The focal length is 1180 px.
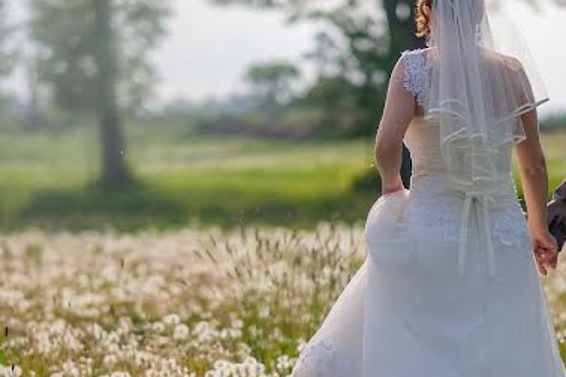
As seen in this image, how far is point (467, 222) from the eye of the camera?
20.7 feet

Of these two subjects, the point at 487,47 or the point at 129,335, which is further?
the point at 129,335

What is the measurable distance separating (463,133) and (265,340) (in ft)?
11.5

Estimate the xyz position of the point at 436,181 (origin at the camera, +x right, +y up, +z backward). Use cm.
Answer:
(84, 4, -647)

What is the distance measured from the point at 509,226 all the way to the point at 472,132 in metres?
0.55

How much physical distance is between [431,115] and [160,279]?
21.9 ft

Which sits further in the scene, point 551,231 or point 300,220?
point 300,220

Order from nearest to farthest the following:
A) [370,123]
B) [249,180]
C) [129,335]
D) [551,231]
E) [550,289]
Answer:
[551,231] < [129,335] < [550,289] < [370,123] < [249,180]

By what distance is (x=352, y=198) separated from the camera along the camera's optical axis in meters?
33.9

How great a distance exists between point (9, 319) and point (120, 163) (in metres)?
30.2

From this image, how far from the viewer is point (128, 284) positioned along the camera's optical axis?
12579 millimetres

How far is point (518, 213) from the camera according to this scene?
642cm

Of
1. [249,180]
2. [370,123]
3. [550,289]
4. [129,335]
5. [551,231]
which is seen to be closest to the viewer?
[551,231]

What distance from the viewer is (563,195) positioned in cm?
617

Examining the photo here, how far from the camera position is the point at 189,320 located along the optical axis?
10778 mm

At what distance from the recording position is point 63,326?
370 inches

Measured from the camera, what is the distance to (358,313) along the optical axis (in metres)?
6.67

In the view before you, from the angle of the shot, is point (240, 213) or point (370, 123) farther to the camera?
point (370, 123)

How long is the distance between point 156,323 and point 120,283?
10.3 ft

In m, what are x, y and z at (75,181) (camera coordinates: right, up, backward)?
(-7.41, 0.22, -42.90)

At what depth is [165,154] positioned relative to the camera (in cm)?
6760

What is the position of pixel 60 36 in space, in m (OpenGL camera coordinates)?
(-9.73, 6.65, -52.93)

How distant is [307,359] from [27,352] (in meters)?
2.80
